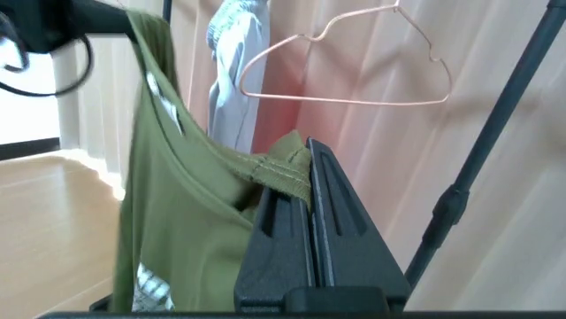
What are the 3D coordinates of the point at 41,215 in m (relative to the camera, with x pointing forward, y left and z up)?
(1.141, 0.979, -0.227)

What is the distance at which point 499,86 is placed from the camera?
455 mm

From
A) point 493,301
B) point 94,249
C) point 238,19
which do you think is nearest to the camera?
point 238,19

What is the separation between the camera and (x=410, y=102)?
0.529m

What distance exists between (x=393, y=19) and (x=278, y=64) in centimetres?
25.5

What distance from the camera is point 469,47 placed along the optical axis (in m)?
0.453

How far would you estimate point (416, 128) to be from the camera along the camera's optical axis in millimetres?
535

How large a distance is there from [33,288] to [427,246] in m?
1.154

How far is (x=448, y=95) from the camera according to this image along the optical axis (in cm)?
49.0

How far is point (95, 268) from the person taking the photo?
988mm

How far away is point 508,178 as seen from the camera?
48.6cm

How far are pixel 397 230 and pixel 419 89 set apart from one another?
11.71 inches

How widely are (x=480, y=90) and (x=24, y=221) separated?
1534 mm

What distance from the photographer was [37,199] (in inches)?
47.74

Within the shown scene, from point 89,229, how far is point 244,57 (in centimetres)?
111.4

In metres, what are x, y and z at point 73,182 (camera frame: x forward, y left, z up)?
(1.336, 0.987, -0.109)

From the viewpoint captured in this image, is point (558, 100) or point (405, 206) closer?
point (558, 100)

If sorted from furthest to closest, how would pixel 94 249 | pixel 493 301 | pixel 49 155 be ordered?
pixel 49 155 → pixel 94 249 → pixel 493 301

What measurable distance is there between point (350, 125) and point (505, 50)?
0.279 meters

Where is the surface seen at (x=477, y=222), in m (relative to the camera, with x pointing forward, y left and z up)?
(0.529, -0.367, -0.118)

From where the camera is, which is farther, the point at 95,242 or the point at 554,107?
the point at 95,242

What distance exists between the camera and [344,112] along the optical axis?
1.969 feet

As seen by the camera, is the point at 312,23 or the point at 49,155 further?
the point at 49,155
